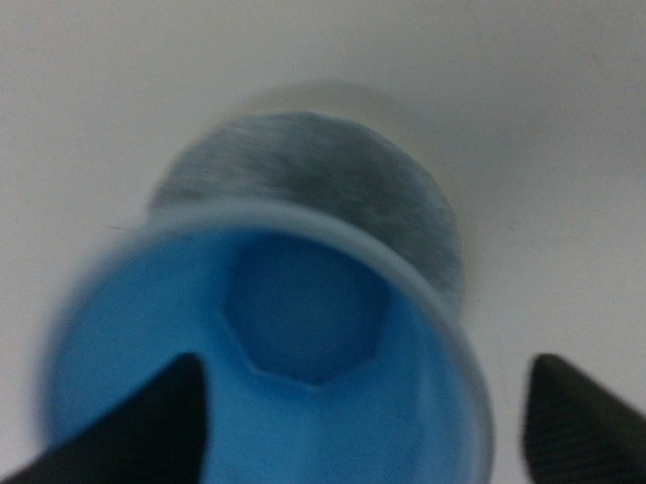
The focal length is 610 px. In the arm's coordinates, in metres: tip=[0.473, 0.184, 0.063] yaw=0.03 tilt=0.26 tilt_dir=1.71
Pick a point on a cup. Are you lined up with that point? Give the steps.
Cup: at (303, 323)
Going straight down, the gripper lands at: (355, 346)
Error right in the image ≈ -0.015 m
Error up in the image ≈ 0.005 m
Image right, in the arm's axes = (cos(yaw), sin(yaw)) = (cos(0.03), sin(0.03)) = (1.000, 0.030)
Image up, in the arm's axes = (-sin(yaw), cos(yaw)) = (-0.030, 1.000)
Move = error right · image right + error up · image up = -0.015 · (1.000, 0.030) + 0.005 · (-0.030, 1.000) = (-0.015, 0.005) m
New position = tip + move = (0.473, 0.184) + (-0.015, 0.005) = (0.458, 0.189) m
Length of the move = √((-0.015)² + 0.005²) = 0.016 m
Lined up (within 0.02 m)? 0.016 < 0.02, so yes
